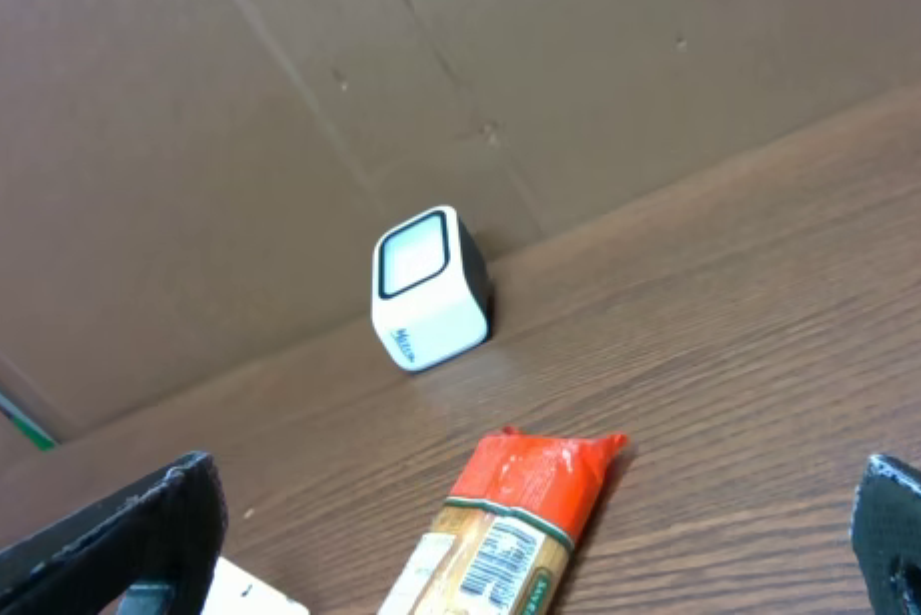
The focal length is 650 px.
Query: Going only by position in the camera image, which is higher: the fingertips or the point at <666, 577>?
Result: The fingertips
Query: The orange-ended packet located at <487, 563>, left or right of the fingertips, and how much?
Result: Left by 2 cm
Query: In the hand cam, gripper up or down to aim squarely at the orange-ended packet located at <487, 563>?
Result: Down
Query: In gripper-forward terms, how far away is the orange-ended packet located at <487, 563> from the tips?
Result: 14 cm
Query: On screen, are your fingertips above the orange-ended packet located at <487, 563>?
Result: Yes
